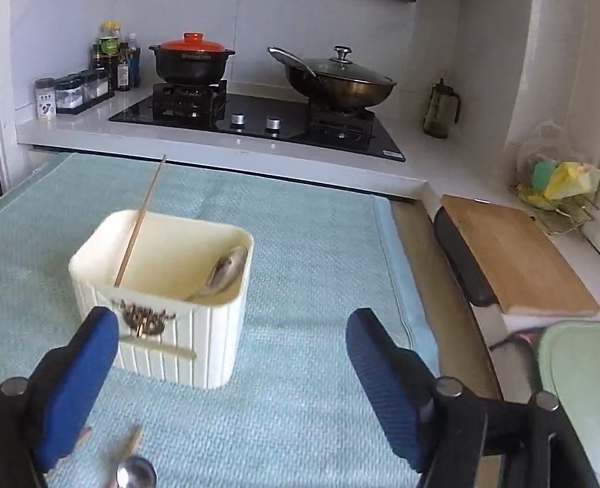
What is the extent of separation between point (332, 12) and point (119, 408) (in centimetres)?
125.1

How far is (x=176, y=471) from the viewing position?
0.908ft

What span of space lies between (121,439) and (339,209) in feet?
1.870

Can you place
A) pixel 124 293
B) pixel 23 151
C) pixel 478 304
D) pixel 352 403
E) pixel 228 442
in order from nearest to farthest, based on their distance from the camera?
pixel 124 293 < pixel 228 442 < pixel 352 403 < pixel 478 304 < pixel 23 151

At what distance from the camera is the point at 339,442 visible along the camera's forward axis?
0.335 metres

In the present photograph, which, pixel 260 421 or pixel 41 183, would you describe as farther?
pixel 41 183

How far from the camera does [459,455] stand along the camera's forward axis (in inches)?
2.39

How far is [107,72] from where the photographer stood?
99.3cm

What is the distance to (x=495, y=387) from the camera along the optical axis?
0.417 metres

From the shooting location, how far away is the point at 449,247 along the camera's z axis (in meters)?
0.616

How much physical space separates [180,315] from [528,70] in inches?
36.34

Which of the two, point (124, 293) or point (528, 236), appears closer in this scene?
point (124, 293)

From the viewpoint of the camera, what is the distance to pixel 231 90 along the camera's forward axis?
1.219m

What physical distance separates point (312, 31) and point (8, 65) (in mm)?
955

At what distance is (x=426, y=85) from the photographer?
1.202m

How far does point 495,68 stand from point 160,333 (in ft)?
3.372

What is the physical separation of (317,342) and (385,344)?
351 mm

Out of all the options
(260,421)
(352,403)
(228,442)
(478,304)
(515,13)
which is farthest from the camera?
(515,13)

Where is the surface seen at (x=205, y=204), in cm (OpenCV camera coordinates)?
(-17.3, -7.1, 66.6)

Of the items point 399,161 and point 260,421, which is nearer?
point 260,421

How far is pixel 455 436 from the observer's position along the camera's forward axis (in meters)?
0.066

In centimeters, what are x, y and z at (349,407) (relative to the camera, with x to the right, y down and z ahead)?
(5.9, 17.6, 37.4)

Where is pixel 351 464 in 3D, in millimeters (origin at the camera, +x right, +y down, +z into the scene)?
(59, 213, 316)
